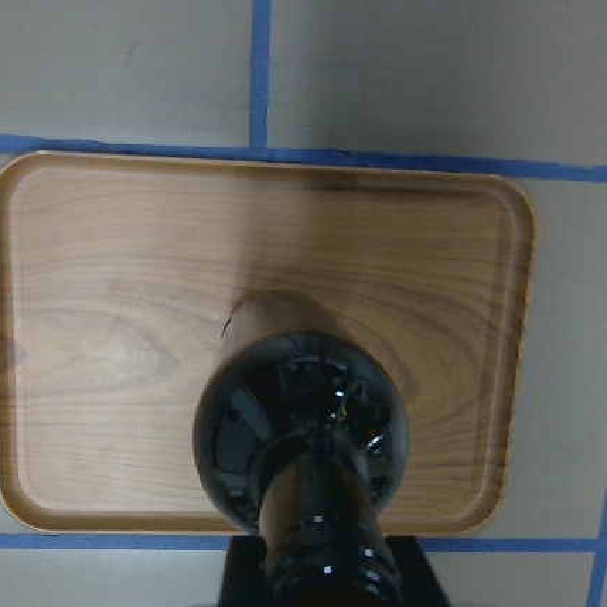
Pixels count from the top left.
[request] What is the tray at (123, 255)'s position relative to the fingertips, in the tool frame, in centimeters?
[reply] 9.6cm to the left, 8.4cm up and 22.2cm forward, gripper frame.
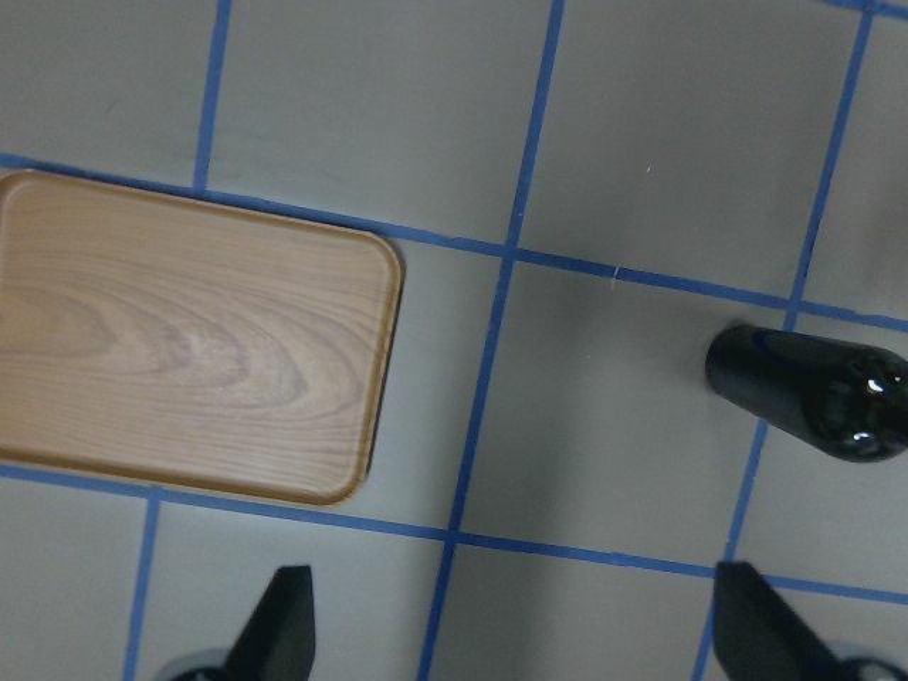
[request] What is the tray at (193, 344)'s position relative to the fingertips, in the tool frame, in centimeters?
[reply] 21.8cm to the left, 1.9cm up and 35.3cm forward, gripper frame.
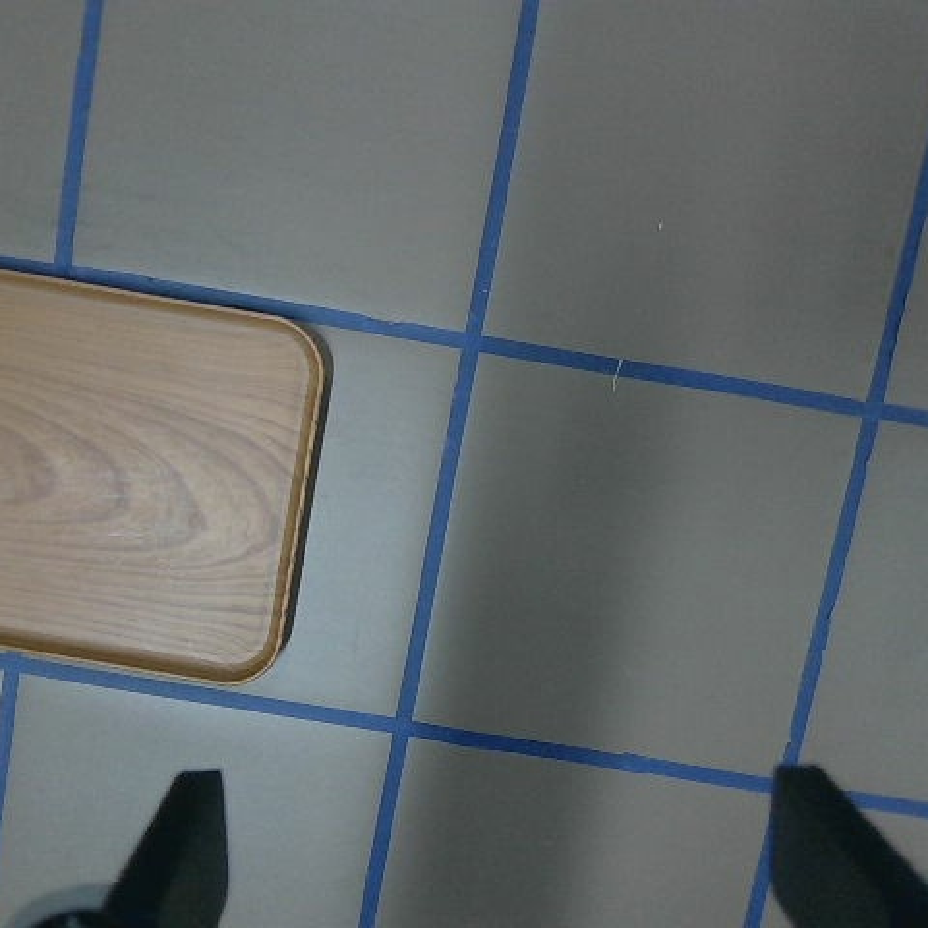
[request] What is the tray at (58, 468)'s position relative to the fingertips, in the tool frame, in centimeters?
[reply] 22.9cm to the left, 1.7cm up and 37.5cm forward, gripper frame.
